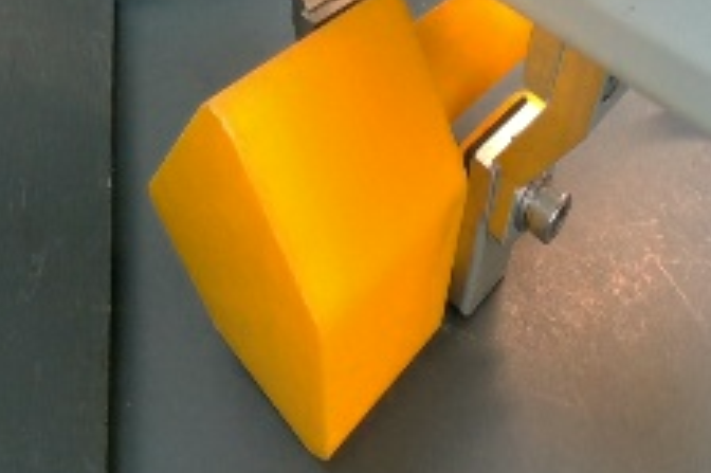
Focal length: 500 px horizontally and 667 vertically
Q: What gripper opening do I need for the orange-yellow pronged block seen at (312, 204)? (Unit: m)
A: 0.07
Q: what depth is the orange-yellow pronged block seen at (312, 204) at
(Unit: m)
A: 0.09
